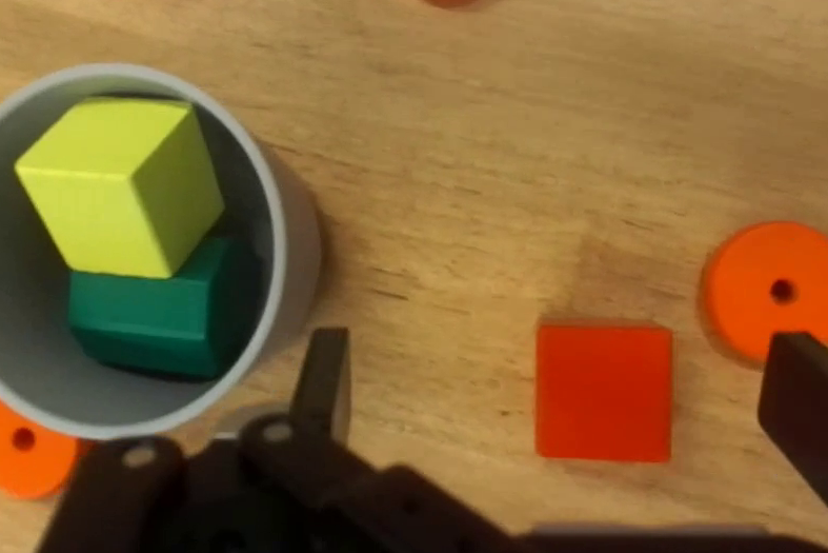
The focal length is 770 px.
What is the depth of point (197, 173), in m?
0.193
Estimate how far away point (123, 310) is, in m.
0.197
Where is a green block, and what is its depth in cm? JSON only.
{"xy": [152, 324], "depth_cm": 19.6}
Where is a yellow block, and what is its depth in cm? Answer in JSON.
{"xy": [115, 172], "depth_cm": 17.0}
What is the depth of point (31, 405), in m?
0.181
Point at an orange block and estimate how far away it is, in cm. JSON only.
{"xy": [605, 361], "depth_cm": 18.9}
